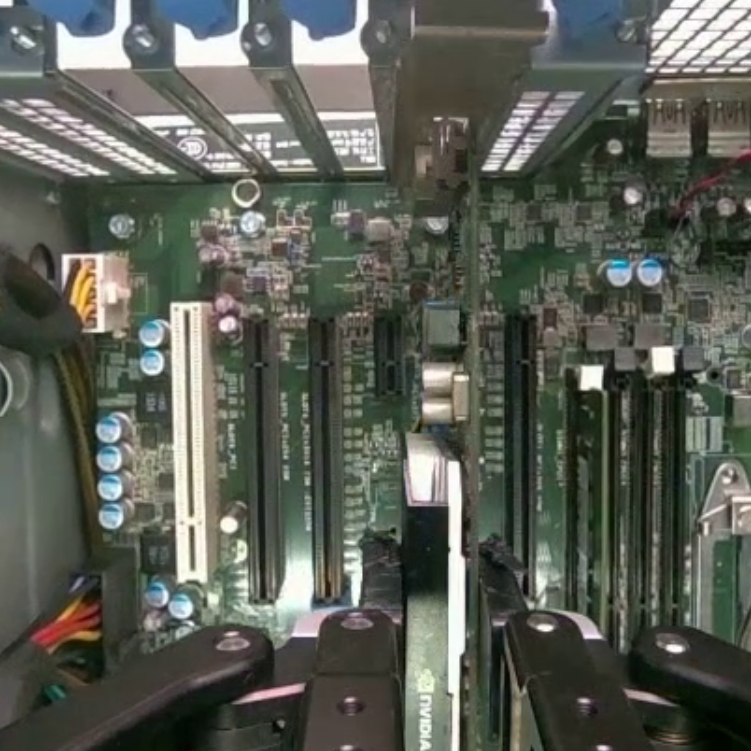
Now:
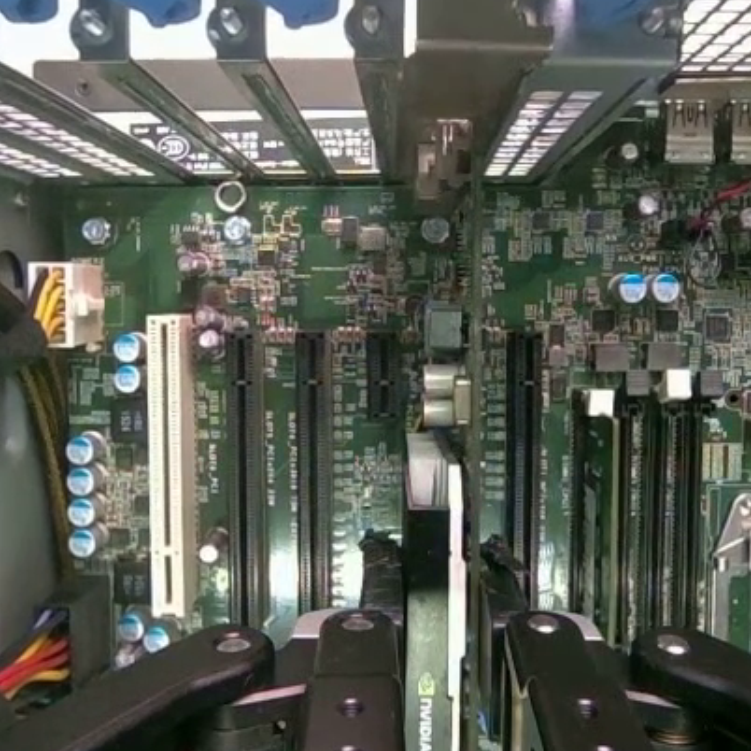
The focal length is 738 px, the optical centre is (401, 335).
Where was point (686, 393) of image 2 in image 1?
[670, 368]
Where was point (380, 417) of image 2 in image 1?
[387, 395]
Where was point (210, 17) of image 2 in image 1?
[244, 31]
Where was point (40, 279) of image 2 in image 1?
[73, 269]
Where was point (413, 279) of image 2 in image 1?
[416, 267]
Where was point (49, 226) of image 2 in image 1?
[77, 222]
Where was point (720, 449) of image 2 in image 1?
[702, 422]
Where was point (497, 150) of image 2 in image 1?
[493, 147]
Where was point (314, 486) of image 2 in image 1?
[326, 462]
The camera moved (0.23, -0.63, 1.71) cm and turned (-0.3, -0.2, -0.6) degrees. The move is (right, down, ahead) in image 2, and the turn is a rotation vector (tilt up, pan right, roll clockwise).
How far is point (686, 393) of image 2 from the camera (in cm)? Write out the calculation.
Match in image 1: (670, 368)
Lens distortion: small
Without the rotation = (670, 368) rotated by (0.3, 0.2, 0.6) degrees = (673, 367)
Parallax in y = 367 - 393 = -26 px
Pixels from centre = 367 - 335 = 32 px
Depth = (focal length * move down - pixels from centre * move ahead) / parallax = (738 * (-0.63) - 32 * 1.71) / (-26) = (-464.94 - 54.72) / (-26) = -519.66 / (-26) = 20.0 cm
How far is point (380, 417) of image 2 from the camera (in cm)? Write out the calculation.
Match in image 1: (387, 395)
Lens distortion: small
Without the rotation = (387, 395) rotated by (0.3, 0.2, 0.6) degrees = (389, 391)
Parallax in y = 391 - 417 = -26 px
Pixels from centre = 391 - 335 = 56 px
Depth = (focal length * move down - pixels from centre * move ahead) / parallax = (738 * (-0.63) - 56 * 1.71) / (-26) = (-464.94 - 95.76) / (-26) = -560.7 / (-26) = 21.6 cm
